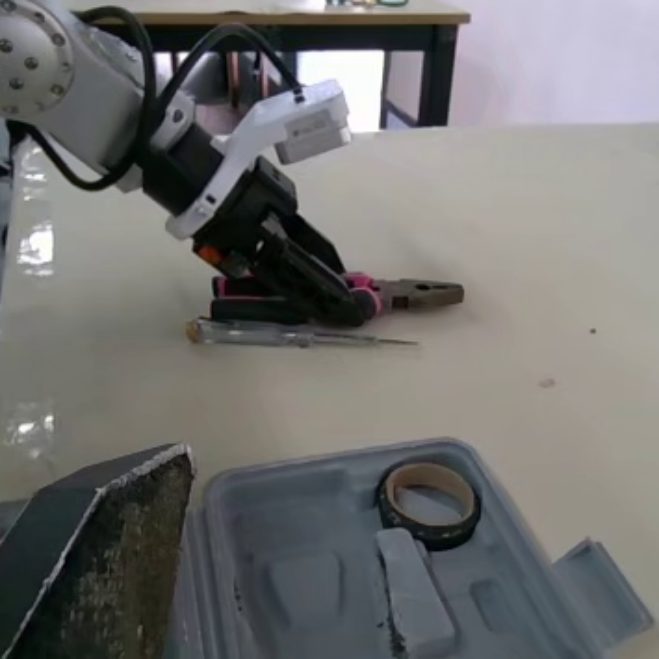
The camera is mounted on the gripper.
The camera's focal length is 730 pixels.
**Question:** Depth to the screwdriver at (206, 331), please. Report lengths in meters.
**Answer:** 0.413 m

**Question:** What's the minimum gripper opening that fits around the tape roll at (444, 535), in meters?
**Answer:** 0.042 m

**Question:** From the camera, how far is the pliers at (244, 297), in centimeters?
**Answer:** 41.8 cm

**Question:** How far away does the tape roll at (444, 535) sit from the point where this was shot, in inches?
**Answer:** 11.4 in

